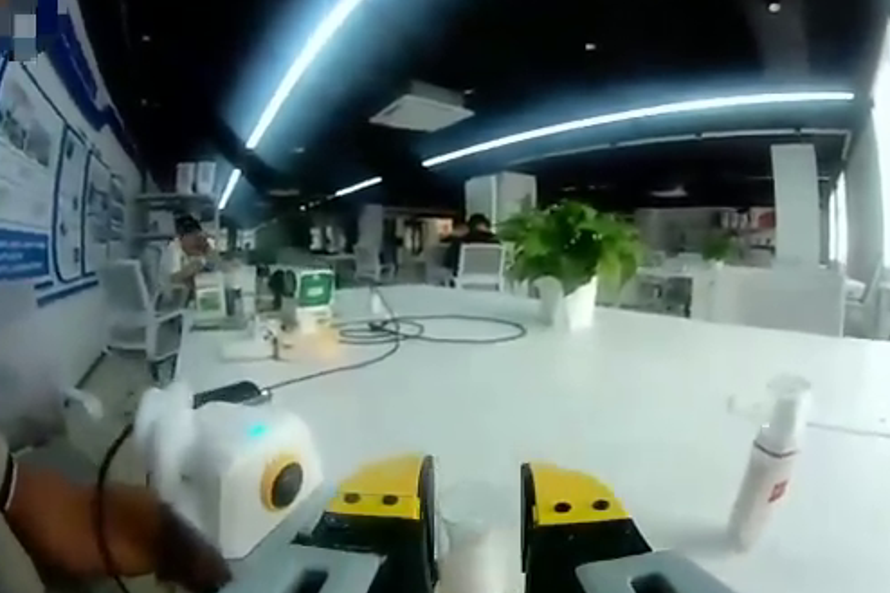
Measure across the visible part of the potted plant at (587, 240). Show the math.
Real span ~ 24.8 cm
Opposite edges: (535, 283), (616, 217)
Span in the image = sqrt((616 - 535)**2 + (283 - 217)**2) = 104 px
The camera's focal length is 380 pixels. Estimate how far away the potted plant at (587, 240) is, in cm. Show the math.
Depth = focal length * real span / span in the image = 380 * 24.8 / 104 = 90.6 cm
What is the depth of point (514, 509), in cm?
26.4
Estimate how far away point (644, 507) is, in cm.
24.9
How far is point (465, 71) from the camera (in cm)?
309.5
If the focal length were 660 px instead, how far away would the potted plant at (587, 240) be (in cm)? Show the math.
Depth = focal length * real span / span in the image = 660 * 24.8 / 104 = 157.4 cm
